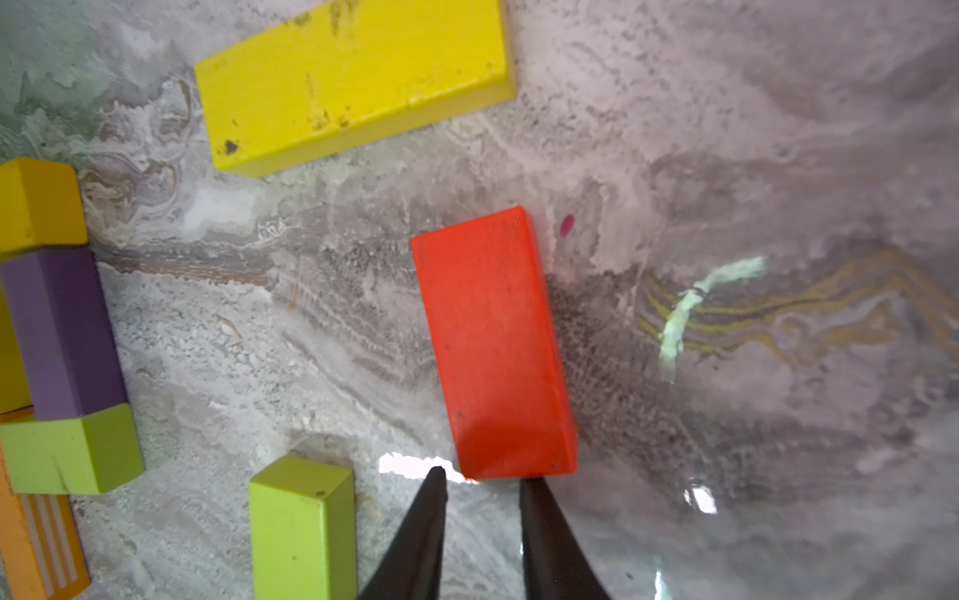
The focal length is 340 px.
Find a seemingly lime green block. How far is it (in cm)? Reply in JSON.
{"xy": [301, 492], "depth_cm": 10.3}
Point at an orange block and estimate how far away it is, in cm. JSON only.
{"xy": [477, 259], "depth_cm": 7.8}
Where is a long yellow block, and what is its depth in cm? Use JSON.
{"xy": [367, 69], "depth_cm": 8.2}
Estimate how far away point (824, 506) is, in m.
0.08
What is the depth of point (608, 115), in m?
0.08
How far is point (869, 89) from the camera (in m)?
0.07
